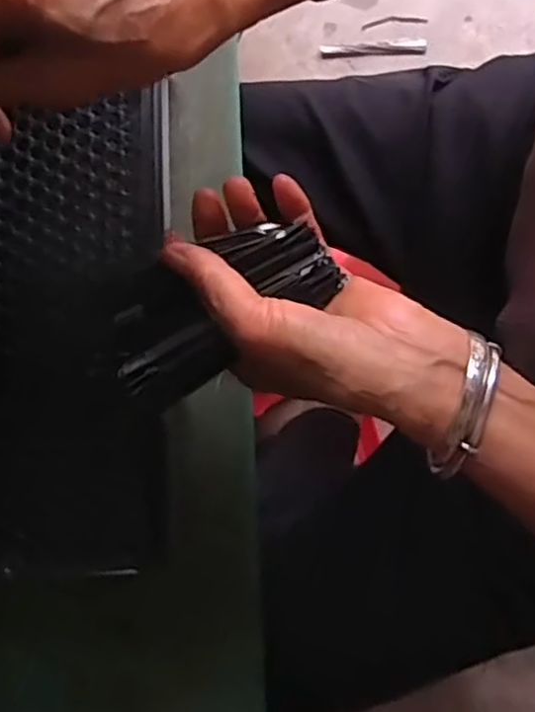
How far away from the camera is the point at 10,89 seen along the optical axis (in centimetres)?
26.4

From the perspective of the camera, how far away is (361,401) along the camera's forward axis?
11.91 inches

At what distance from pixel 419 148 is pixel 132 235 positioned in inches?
9.90

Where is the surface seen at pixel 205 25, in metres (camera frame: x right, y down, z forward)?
(-0.026, -0.139, 0.270)

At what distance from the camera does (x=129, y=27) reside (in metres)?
0.251

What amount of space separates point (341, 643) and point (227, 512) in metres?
0.215

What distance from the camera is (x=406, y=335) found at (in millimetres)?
304

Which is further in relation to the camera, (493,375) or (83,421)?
(83,421)

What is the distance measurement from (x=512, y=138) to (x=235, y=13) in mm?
284

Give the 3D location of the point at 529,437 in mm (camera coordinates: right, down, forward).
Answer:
(111, 30, 308)

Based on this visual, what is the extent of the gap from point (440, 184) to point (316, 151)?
103 mm

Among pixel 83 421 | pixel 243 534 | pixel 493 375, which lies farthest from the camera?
pixel 243 534

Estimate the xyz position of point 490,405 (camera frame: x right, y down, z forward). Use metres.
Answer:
(0.094, 0.017, 0.306)

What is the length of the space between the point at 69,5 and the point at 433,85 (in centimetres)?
36.3

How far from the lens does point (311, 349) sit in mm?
302

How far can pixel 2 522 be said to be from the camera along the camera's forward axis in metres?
0.374

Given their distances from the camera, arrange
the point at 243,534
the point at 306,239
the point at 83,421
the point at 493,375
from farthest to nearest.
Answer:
1. the point at 243,534
2. the point at 83,421
3. the point at 306,239
4. the point at 493,375

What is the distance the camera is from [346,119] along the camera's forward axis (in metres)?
0.535

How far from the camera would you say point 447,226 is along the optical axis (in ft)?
1.728

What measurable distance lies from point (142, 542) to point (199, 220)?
0.175 meters

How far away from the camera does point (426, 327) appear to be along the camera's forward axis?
1.016 feet

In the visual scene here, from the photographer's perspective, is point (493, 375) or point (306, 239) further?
point (306, 239)
